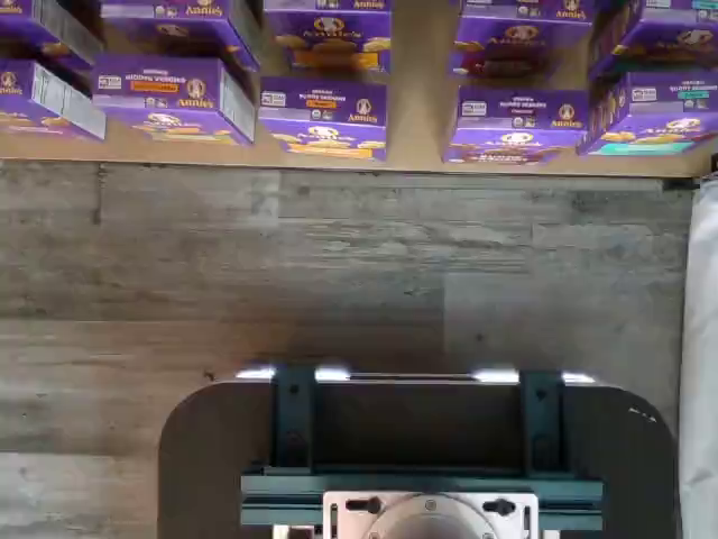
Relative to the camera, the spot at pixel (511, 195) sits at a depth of 99.3 centimeters.
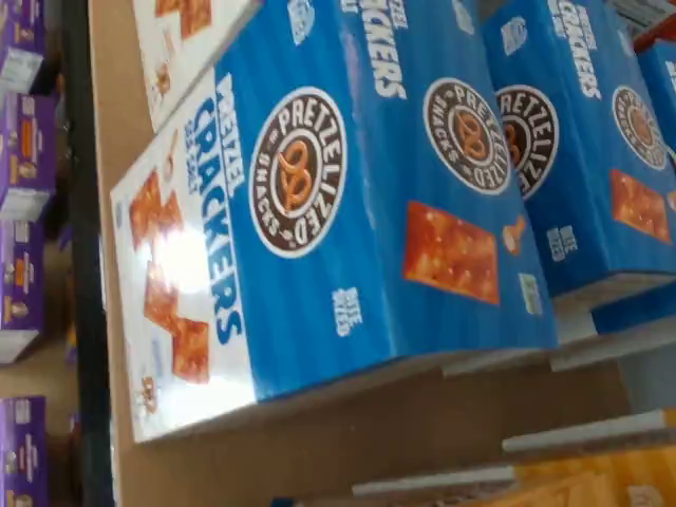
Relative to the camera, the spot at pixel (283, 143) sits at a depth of 22.0 centimeters.
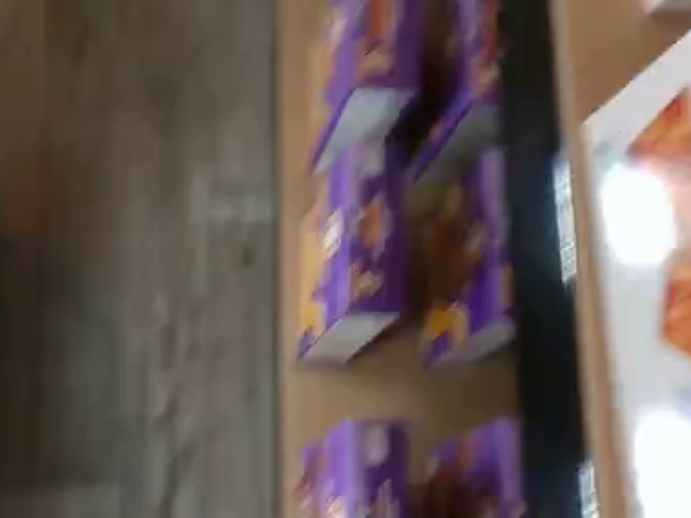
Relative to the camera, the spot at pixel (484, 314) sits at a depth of 86.6 centimeters.
